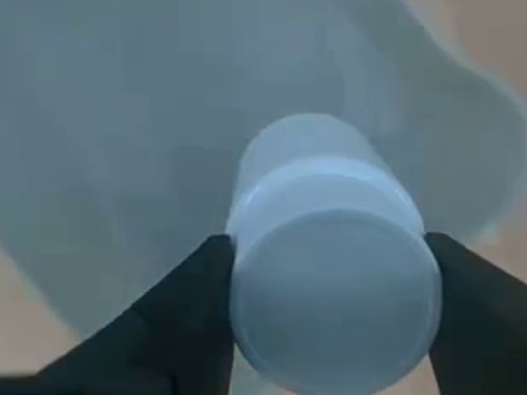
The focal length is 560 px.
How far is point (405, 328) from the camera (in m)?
0.088
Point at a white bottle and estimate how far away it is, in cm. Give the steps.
Position in the image: (323, 265)
Endpoints: (234, 261), (429, 250)
Apparent size = sqrt((429 - 234)**2 + (261 - 250)**2) = 195 px
Real size ~ 3.0 cm
Distance = focal length * real size / apparent size = 560 * 3.0 / 195 = 8.6 cm
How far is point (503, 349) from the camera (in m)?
0.063
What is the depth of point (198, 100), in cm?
22.9
